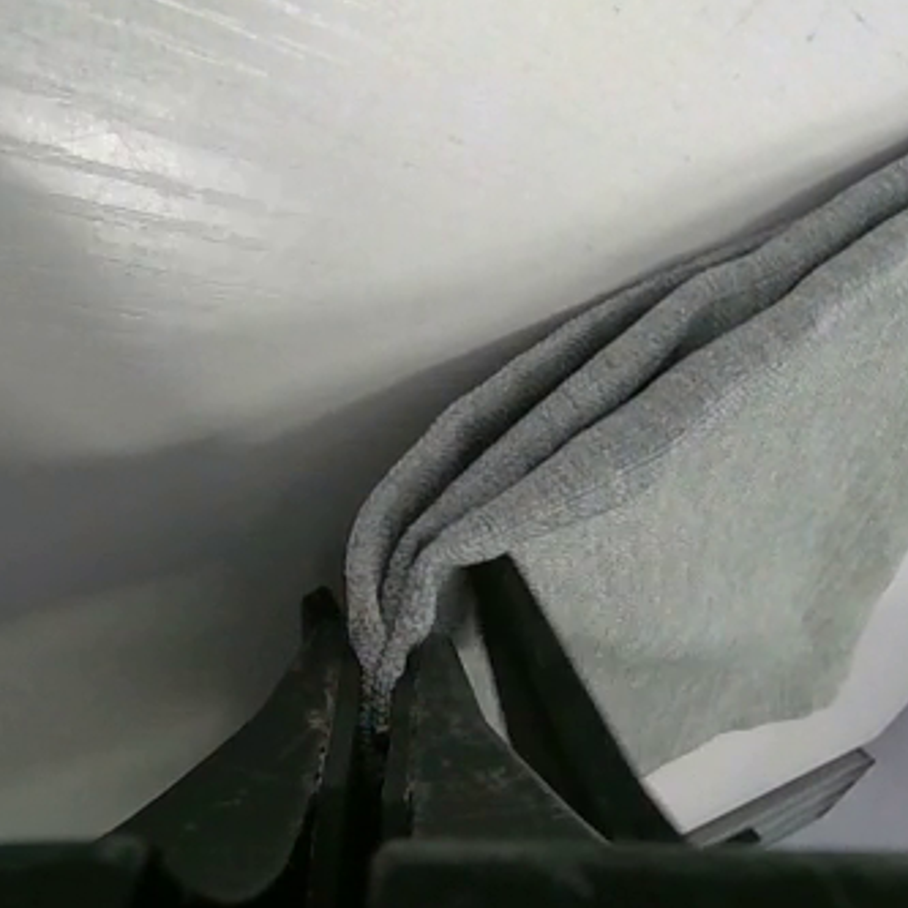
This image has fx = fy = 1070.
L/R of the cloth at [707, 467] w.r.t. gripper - Right.
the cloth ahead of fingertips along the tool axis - 6cm.
